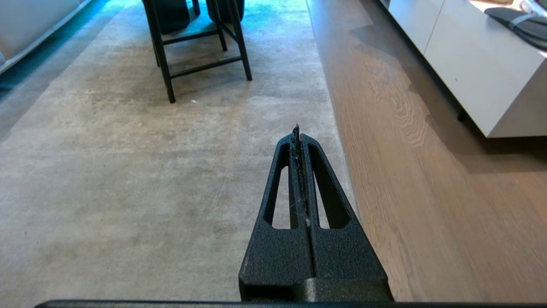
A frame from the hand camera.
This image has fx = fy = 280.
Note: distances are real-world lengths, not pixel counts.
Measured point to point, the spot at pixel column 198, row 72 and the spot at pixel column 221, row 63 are 0.23 metres apart.
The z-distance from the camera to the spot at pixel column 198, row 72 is 1.46 metres.
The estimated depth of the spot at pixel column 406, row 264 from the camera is 0.77 metres.
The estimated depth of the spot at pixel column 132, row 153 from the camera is 1.09 metres.
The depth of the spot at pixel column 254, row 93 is 1.33 metres.
